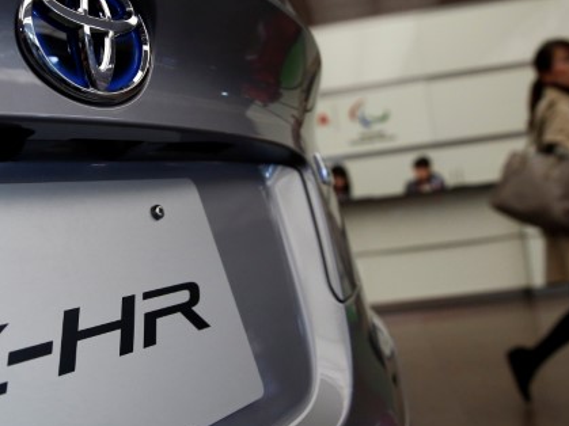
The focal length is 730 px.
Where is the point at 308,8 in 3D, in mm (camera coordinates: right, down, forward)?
(258, -2252, 8095)

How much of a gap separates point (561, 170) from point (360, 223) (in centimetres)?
354

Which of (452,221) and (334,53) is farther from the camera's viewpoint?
(334,53)

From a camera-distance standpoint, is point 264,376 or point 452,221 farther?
point 452,221

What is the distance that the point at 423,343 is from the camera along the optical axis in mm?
4465

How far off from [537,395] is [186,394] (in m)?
2.78

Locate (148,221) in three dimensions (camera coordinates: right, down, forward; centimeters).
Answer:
(-11, 1, 56)

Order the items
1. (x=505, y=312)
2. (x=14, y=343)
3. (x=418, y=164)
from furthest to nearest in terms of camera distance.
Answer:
(x=418, y=164), (x=505, y=312), (x=14, y=343)

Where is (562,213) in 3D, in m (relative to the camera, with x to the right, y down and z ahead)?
(0.88, 0.00, 2.47)

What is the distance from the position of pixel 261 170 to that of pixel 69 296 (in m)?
0.30

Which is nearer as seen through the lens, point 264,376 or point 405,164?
point 264,376

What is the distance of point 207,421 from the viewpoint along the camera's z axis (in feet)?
1.85

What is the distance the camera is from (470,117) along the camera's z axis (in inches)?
315

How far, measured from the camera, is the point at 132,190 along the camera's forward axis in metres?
0.56

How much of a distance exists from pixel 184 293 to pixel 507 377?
3072mm

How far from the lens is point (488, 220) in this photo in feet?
19.7

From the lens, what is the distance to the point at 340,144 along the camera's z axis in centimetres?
806

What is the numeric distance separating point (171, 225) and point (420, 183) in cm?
687

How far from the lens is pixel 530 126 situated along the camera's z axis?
2.67 metres

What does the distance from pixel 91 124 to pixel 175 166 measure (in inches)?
5.5

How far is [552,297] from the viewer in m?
6.00

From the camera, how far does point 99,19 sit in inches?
18.8

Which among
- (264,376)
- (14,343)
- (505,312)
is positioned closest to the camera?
(14,343)
